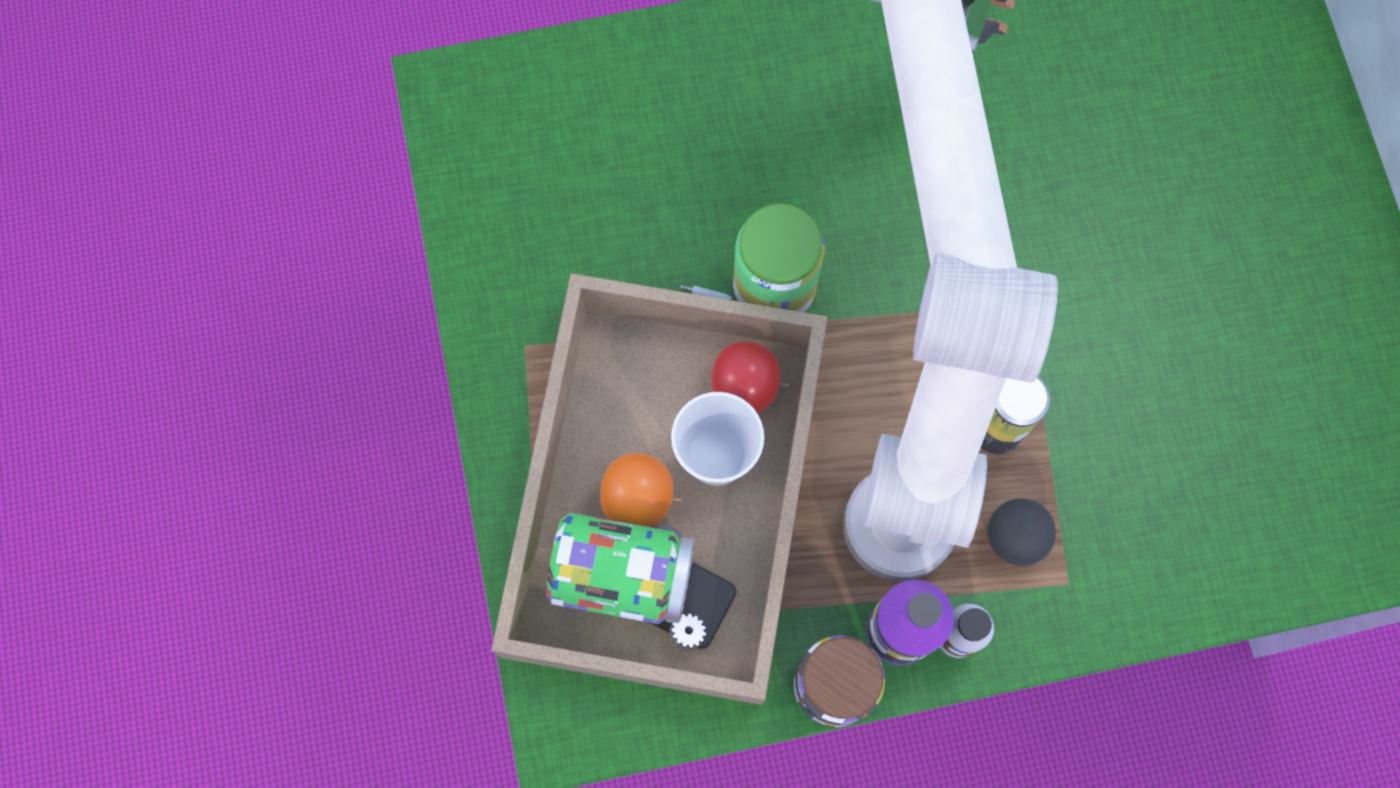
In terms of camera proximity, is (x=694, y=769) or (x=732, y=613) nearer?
(x=732, y=613)

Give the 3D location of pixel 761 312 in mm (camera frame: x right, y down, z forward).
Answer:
(61, -81, 1503)

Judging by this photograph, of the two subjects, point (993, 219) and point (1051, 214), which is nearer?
point (993, 219)

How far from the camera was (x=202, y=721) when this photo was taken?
7.370 ft

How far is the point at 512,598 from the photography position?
1430mm

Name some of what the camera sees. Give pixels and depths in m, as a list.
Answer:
- bottle [968,631]: 1.399 m
- jar [778,258]: 1.458 m

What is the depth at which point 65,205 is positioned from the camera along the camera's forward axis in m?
2.459

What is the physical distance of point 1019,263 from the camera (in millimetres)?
1596

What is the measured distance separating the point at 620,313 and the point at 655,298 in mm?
74

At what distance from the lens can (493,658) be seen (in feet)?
7.448

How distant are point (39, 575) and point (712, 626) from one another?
130.6 cm

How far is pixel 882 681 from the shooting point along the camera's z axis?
138.4cm

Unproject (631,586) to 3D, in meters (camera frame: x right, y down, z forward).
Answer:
(-0.063, 0.176, 1.382)

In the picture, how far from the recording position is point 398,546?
2.314m

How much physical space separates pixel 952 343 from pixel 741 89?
608mm

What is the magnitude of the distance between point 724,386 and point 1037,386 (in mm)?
302

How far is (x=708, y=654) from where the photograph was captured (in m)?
1.488
